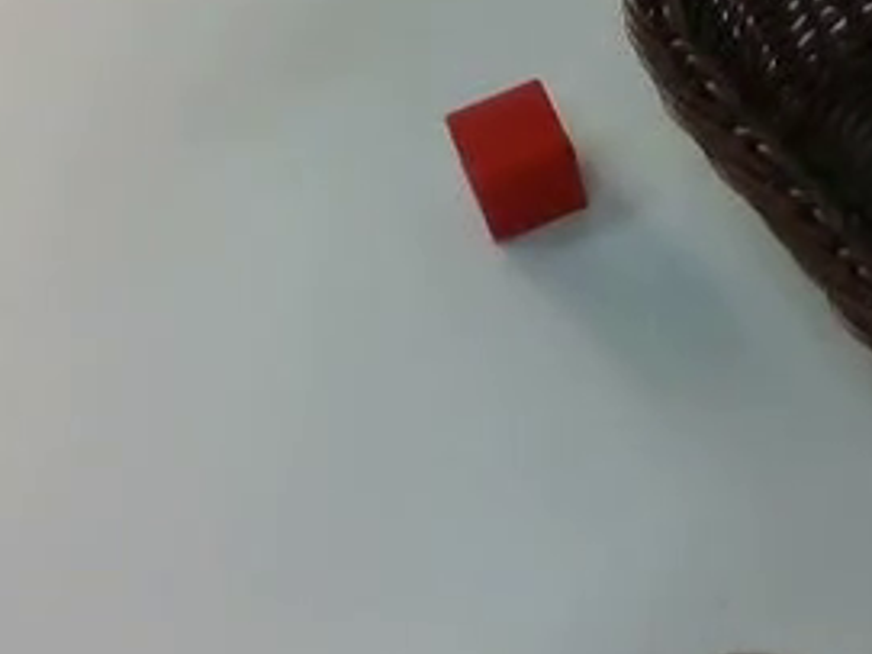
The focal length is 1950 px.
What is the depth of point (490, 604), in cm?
49.3
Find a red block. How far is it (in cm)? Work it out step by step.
Pixel: (513, 146)
Endpoints: (493, 98), (545, 223)
Size in the image = sqrt((545 - 493)^2 + (223 - 98)^2) = 135 px
True size: about 3.8 cm
Depth = focal length * true size / size in the image = 1950 * 3.8 / 135 = 54.9 cm
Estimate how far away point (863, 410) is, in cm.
51.3
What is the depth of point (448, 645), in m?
0.487
